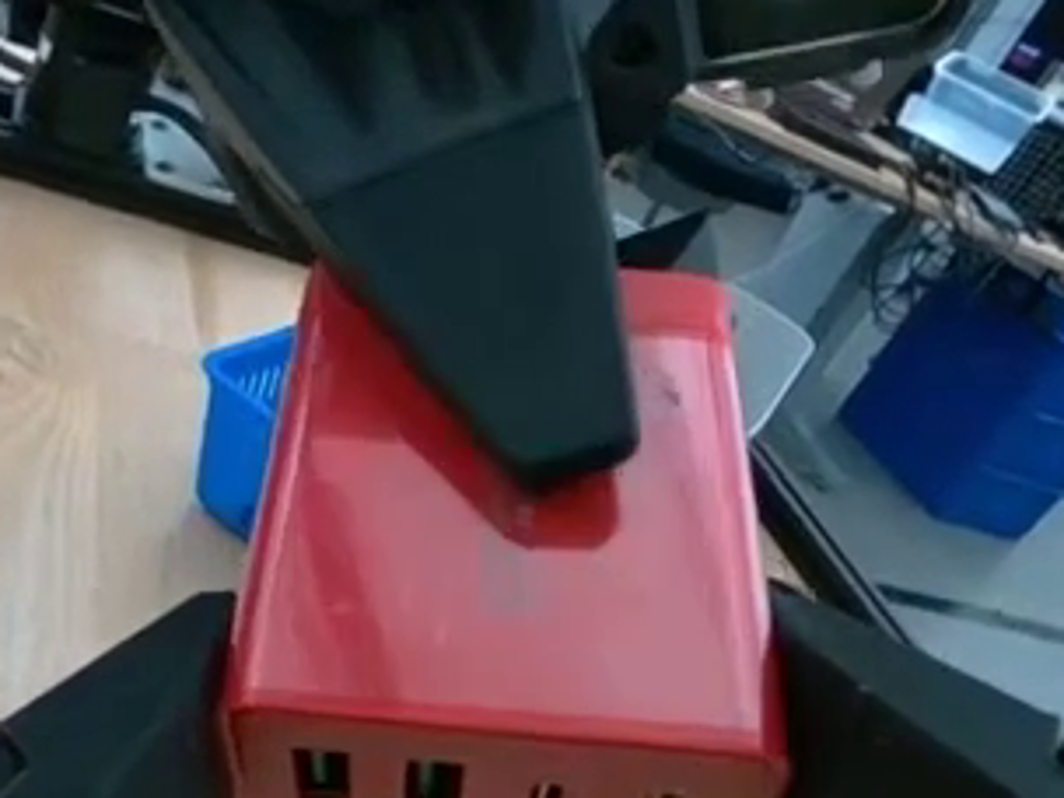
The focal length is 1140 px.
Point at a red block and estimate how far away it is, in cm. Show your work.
Pixel: (512, 593)
Edges: (246, 575), (761, 575)
Span in pixels = 761 - 246 = 515 px
Physical span ≈ 4.3 cm
Distance = focal length · physical span / span in pixels = 1140 · 4.3 / 515 = 9.5 cm
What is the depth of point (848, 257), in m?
3.027
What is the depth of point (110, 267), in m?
0.507
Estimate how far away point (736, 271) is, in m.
3.308
